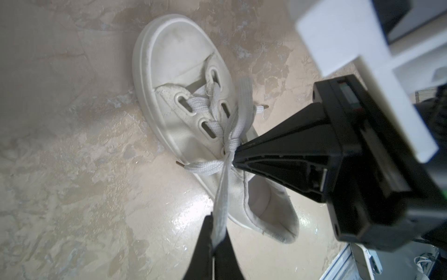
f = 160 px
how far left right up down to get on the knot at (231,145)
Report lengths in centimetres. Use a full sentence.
Pointing the fingers straight at the knot at (231,145) calls for a shift of 1.6 cm to the right and 2.1 cm up.
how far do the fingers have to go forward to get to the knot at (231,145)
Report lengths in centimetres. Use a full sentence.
Ignoring sideways offset, the knot at (231,145) is ahead of the fingertips along the gripper's axis by 5.4 cm.
